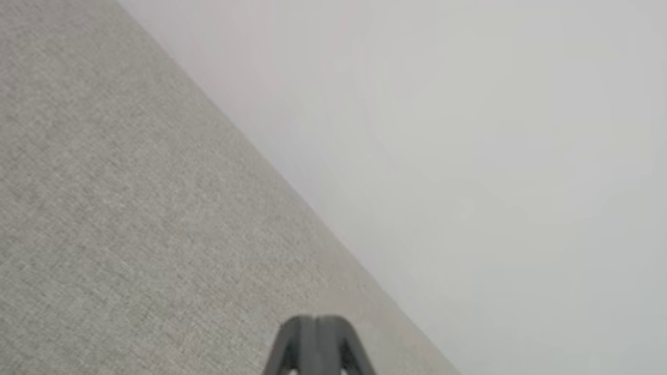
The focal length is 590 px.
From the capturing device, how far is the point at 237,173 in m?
0.391

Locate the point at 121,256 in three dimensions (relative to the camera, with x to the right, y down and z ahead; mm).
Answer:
(-92, 30, 251)

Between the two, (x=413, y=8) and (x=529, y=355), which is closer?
(x=413, y=8)

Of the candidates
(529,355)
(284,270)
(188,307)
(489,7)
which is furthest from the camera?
(529,355)

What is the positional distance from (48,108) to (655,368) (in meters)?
0.770

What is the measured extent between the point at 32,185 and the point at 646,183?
0.589 metres

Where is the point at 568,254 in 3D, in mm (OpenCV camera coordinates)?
(266, 76, 675)

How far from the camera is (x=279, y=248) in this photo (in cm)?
36.5

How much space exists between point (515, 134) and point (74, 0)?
42.0cm

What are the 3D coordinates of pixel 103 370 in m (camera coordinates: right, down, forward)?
(-0.084, 0.066, 0.207)

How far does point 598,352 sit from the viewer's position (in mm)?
743

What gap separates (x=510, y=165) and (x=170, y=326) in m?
0.463

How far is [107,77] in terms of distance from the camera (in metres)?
0.339

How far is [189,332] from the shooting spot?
254mm

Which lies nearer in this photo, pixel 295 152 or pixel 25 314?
pixel 25 314

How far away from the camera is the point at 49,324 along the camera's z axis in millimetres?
203

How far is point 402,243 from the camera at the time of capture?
0.682 meters

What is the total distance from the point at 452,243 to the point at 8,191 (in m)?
0.524

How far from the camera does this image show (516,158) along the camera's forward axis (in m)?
0.620

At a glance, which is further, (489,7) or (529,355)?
(529,355)

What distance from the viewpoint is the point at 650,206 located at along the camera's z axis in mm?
637

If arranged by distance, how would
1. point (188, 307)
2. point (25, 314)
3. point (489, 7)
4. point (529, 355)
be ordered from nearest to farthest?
point (25, 314)
point (188, 307)
point (489, 7)
point (529, 355)

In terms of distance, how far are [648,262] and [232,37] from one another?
0.515m
